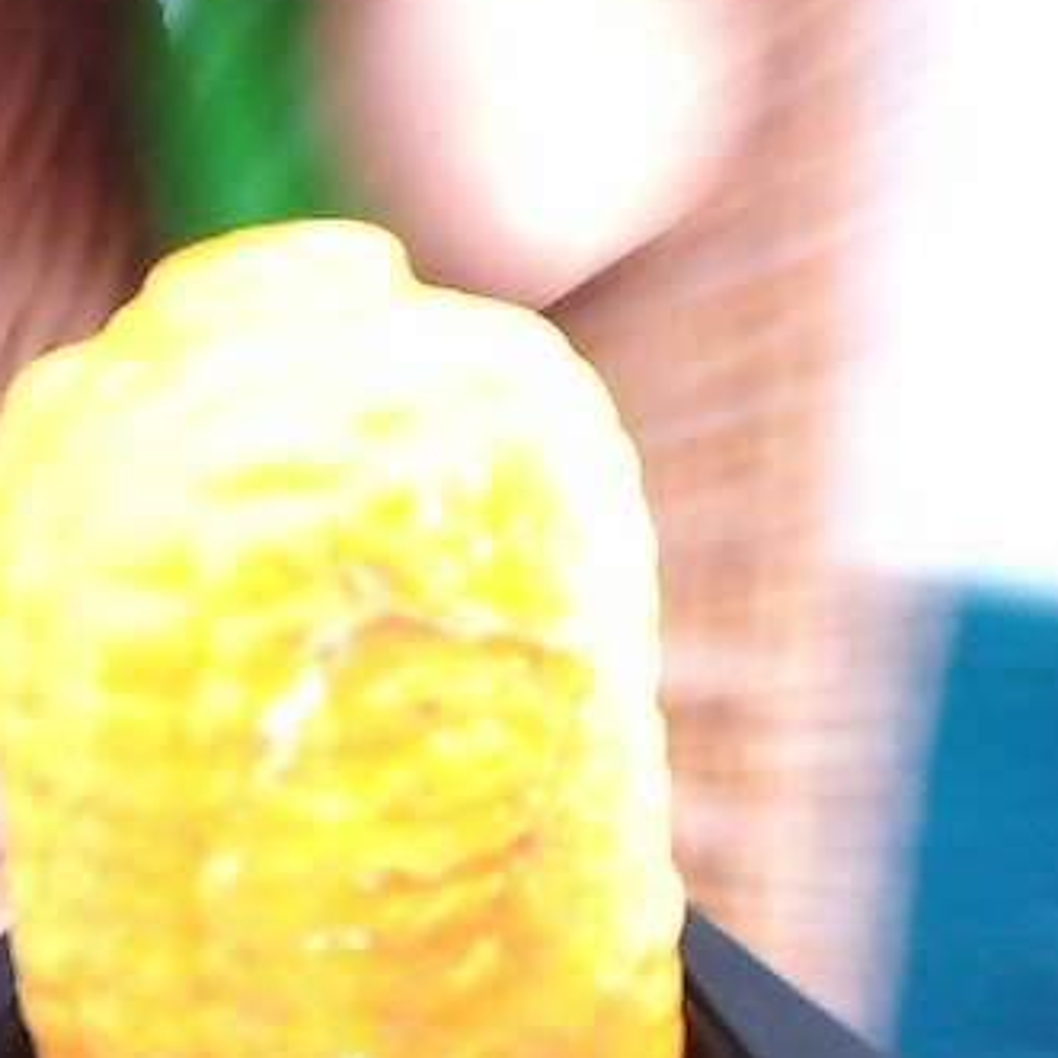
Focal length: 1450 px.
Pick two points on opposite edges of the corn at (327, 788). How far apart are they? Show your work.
Actual size ≈ 4.1 cm
Edges: (4, 814), (667, 762)
Apparent size = √((667 − 4)² + (814 − 762)²) = 665 px
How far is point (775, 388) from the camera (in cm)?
20.9
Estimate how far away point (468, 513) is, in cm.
7.9
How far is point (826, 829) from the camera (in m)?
0.201
